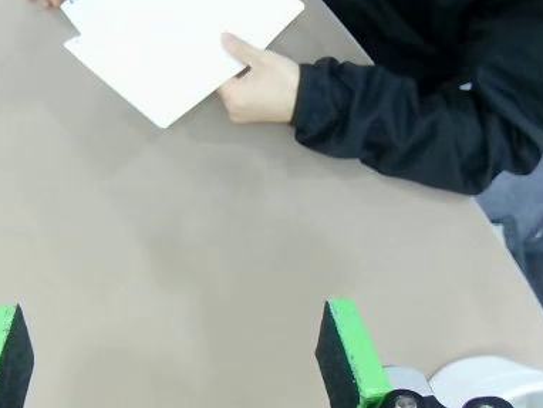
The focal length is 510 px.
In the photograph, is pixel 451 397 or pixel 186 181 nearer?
pixel 451 397

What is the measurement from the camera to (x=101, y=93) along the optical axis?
524 millimetres

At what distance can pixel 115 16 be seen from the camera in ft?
1.736

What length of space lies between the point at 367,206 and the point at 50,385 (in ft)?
1.268

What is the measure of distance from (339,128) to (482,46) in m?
0.165

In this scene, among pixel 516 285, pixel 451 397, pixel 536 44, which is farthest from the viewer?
pixel 516 285

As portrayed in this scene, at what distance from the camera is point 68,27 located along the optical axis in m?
0.529

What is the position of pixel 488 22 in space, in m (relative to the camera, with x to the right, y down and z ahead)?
(0.212, -0.172, 0.449)

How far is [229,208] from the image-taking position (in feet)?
1.710

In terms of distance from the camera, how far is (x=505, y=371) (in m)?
0.437

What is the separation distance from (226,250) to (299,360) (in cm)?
13.5

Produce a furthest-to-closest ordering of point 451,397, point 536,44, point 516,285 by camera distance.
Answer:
1. point 516,285
2. point 451,397
3. point 536,44

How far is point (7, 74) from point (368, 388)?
1.831 feet

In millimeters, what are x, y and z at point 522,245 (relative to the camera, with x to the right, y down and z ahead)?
(767, 127, 1450)

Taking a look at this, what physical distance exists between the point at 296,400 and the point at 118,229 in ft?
0.835

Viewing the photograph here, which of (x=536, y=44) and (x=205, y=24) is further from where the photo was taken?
(x=205, y=24)

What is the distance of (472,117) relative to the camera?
0.474 metres

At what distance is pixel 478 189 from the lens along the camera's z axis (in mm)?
507

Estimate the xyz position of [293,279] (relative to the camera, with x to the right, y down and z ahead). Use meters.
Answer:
(0.023, 0.076, 0.519)

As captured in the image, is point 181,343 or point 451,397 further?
point 181,343

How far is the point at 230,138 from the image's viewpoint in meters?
0.527

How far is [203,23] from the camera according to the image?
53.4 cm

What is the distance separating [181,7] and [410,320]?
0.415 m
